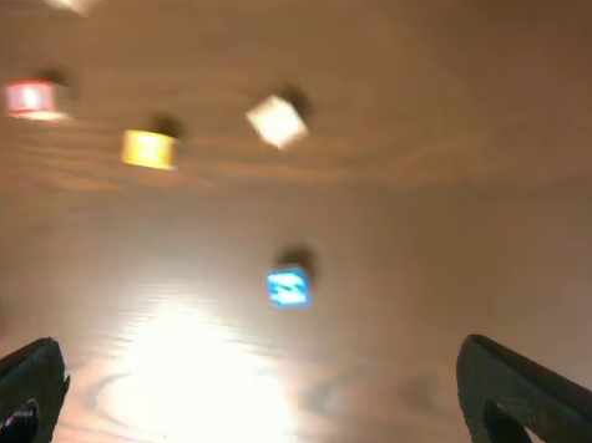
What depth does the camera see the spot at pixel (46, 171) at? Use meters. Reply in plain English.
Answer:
Close to 0.390 m.
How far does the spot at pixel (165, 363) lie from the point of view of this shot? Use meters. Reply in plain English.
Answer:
Roughly 0.400 m from the viewpoint.
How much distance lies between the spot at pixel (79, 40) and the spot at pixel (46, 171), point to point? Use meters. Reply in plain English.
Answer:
Around 0.135 m.
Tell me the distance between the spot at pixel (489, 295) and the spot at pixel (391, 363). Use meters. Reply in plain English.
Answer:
It's about 0.107 m.
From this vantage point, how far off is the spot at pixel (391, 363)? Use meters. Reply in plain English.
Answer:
It's 0.390 m away.
